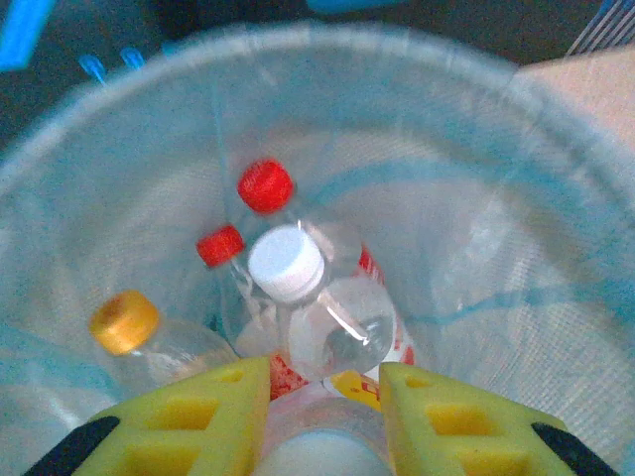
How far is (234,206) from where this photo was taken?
0.819ft

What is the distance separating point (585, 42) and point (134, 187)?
2.049ft

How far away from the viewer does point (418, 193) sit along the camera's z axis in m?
0.231

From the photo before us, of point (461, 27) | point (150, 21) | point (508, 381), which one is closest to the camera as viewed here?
point (508, 381)

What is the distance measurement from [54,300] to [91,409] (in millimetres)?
53

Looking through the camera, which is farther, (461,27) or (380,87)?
(461,27)

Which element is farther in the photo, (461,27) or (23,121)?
(461,27)

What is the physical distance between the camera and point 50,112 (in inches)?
15.12

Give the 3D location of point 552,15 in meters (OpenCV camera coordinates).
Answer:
(0.284, -0.269, 0.463)

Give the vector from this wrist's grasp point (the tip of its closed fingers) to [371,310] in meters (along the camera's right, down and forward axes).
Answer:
(0.028, 0.005, 0.113)

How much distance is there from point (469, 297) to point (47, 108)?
425mm

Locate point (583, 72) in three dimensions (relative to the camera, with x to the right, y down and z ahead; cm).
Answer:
(37.9, -23.4, 54.3)

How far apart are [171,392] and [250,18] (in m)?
0.368

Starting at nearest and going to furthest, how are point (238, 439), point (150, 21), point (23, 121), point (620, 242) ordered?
point (238, 439) < point (620, 242) < point (150, 21) < point (23, 121)

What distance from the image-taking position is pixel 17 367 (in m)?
0.140

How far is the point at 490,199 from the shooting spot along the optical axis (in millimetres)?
195

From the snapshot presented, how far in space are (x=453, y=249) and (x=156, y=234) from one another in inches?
7.01

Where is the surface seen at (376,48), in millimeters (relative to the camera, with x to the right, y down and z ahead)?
(26, -83, 168)

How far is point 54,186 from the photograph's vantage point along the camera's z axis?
0.482ft

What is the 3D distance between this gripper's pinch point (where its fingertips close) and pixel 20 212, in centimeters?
12.5

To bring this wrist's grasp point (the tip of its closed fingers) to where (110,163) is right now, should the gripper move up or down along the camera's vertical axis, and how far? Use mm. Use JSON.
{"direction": "up", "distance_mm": 67}

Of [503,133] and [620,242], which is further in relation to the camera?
[503,133]

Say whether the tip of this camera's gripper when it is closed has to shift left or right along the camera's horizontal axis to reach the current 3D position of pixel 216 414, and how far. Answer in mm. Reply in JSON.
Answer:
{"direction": "left", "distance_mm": 18}

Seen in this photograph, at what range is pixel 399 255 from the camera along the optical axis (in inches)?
11.23

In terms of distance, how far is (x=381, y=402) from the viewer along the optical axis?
0.266 ft

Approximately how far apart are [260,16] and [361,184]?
217mm

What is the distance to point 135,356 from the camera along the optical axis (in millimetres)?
210
